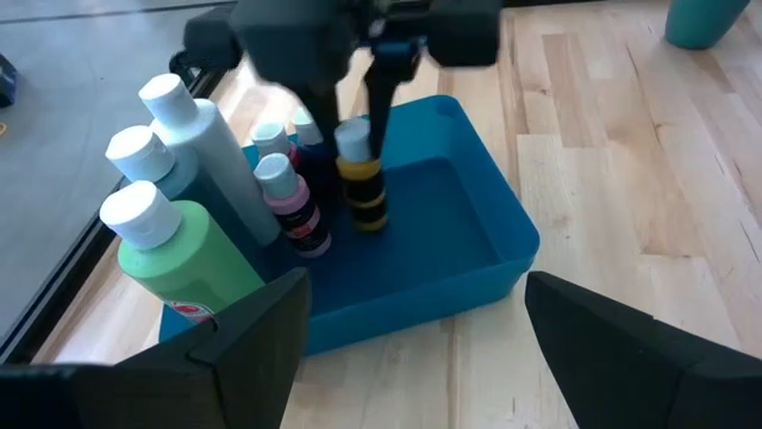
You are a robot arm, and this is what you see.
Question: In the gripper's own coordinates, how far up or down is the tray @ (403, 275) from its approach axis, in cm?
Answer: down by 9.8 centimeters

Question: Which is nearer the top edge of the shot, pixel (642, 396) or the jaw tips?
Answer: the jaw tips

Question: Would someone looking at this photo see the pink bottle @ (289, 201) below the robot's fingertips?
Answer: no

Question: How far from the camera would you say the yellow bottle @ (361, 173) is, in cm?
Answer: about 28.6 centimeters

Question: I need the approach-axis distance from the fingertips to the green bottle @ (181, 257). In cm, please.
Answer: about 7.4 centimeters

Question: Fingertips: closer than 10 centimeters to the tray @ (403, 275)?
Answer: no

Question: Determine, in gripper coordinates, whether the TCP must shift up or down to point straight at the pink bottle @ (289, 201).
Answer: down

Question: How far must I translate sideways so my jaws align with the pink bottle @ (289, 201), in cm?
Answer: left by 8.0 centimeters

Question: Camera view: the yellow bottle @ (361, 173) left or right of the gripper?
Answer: left

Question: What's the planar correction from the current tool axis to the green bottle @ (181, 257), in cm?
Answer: left by 11.0 centimeters and down by 2.7 centimeters

